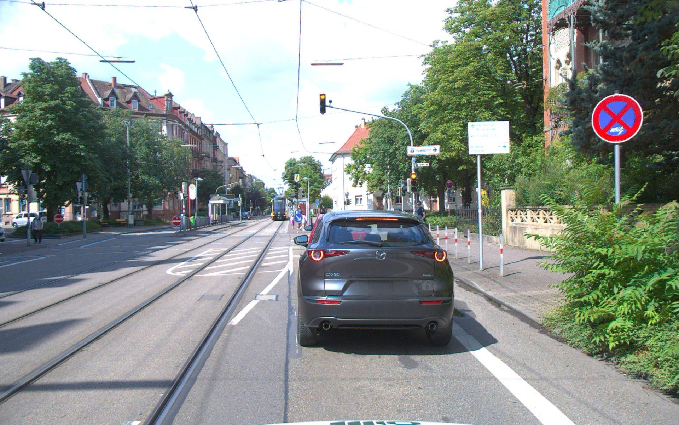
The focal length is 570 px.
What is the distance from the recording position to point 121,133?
2522 inches

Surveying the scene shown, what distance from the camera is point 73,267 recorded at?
17728 mm

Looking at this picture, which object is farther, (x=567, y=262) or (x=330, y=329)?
(x=567, y=262)

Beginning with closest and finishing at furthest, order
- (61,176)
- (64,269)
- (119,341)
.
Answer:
(119,341) → (64,269) → (61,176)

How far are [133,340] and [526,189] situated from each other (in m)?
15.2

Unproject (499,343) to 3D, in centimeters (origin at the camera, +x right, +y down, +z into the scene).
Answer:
(187, 155, 692)

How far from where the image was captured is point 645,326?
19.1ft

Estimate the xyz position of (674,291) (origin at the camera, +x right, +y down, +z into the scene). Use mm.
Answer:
(3200, 760, 5551)

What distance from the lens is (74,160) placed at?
45079mm

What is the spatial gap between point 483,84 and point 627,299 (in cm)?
2707

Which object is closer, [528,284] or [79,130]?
[528,284]

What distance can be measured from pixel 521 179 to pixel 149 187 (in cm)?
5121

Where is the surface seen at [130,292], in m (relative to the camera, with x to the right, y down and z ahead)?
(-4.14, 1.54, 11.04)

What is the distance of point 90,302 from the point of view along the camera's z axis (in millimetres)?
9905

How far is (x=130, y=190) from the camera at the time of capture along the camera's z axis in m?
59.0

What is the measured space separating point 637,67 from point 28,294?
12031mm

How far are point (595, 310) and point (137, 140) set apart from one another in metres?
64.1

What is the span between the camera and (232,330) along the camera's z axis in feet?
24.0

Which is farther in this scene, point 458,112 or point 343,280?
point 458,112

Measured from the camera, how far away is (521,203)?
1966cm

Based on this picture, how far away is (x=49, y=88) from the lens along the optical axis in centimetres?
4383

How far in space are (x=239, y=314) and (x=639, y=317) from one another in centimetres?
534

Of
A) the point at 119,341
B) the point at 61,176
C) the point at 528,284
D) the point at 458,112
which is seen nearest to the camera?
the point at 119,341
